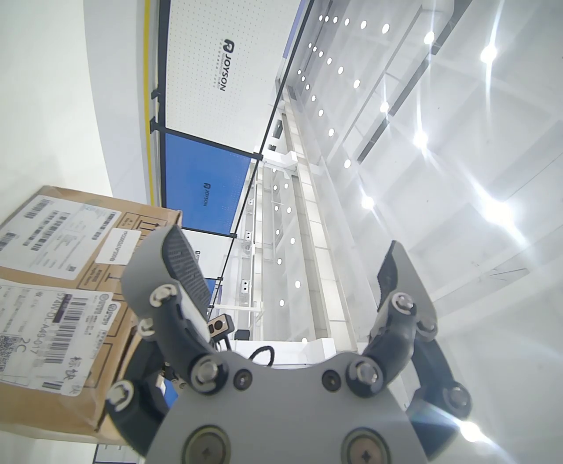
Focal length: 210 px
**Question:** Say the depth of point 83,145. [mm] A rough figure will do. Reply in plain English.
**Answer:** 293 millimetres from the camera.

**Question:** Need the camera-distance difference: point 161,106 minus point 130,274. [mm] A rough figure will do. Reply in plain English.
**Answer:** My estimate is 1895 millimetres.

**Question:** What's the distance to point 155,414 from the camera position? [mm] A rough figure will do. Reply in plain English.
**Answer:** Roughly 63 millimetres from the viewpoint.

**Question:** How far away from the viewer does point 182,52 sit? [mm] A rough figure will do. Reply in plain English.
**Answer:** Close to 1681 millimetres.

